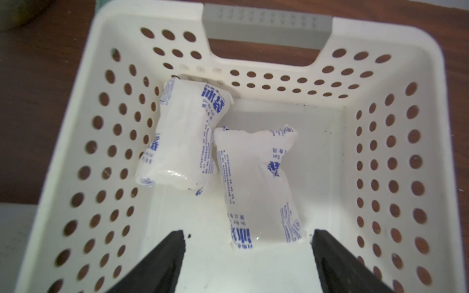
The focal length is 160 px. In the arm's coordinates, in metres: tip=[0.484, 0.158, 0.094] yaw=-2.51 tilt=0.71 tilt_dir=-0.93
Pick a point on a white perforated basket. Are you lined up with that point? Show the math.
White perforated basket: pixel (152, 12)
Going straight down, the gripper lands at: (242, 230)
Offset right in the picture ≈ -0.062 m
Offset up in the picture ≈ 0.135 m
Picture right, in the arm's axes = (cos(yaw), sin(yaw)) = (cos(-2.51), sin(-2.51)) = (-0.807, -0.590)
Picture up, in the arm's axes = (-sin(yaw), cos(yaw)) = (0.590, -0.807)
Move = offset right · picture right + offset up · picture up = -0.062 · (-0.807, -0.590) + 0.135 · (0.590, -0.807) = (0.130, -0.072) m
Goal = tip + move = (0.484, 0.158) + (0.130, -0.072) = (0.614, 0.086) m
Distance to move = √(0.130² + (-0.072)²) = 0.149 m
Lined up (within 0.02 m)? 0.149 ≥ 0.02, so no
